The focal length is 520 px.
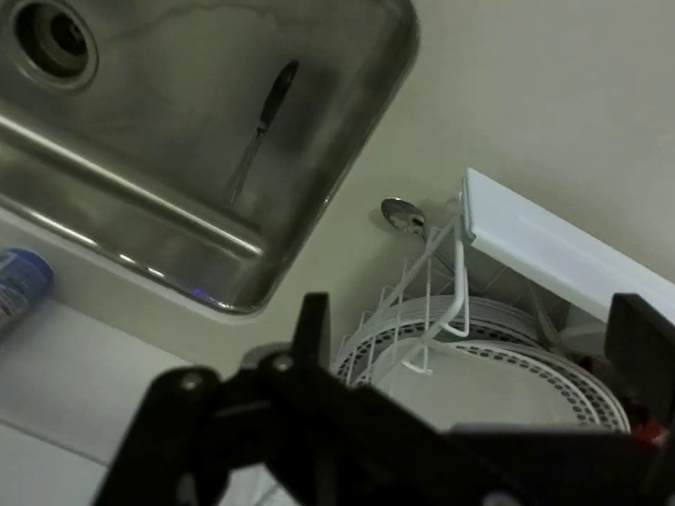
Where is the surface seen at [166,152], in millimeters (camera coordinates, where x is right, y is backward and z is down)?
(-222, -693, -131)

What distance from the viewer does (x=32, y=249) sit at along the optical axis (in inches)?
25.05

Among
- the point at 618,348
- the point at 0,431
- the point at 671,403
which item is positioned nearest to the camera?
the point at 671,403

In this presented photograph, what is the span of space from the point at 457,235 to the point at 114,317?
1.585 ft

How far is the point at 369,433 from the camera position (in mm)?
86

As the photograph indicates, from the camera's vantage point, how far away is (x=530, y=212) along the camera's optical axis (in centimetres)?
39.5

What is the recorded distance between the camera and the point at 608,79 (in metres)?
0.38

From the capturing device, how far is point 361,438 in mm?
85

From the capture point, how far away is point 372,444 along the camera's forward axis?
0.08 m

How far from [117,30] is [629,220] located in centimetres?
58.1

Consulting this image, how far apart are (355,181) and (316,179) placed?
134mm

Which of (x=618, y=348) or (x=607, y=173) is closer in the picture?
(x=618, y=348)

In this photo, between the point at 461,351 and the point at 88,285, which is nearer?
the point at 461,351

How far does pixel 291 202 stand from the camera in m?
0.65

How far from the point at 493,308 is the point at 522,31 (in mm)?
241

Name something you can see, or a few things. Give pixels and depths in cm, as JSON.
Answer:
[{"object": "spoon", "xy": [402, 216], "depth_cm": 46.8}]

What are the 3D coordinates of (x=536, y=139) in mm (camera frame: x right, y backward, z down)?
(164, -416, -93)

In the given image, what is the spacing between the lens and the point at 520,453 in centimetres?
8.8
